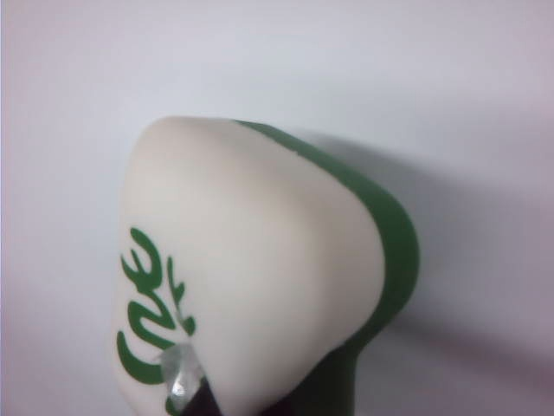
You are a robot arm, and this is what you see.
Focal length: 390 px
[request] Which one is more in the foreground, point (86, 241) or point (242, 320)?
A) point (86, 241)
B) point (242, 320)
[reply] B)
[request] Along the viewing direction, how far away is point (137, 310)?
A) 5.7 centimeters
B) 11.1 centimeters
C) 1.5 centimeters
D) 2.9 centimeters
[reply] B)
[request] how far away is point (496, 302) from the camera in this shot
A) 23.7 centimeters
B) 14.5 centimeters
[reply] B)
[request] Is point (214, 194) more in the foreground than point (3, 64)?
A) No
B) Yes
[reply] B)
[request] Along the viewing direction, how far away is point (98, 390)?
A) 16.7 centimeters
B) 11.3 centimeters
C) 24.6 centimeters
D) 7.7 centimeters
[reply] C)
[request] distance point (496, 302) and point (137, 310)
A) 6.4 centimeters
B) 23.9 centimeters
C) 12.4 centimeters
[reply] C)
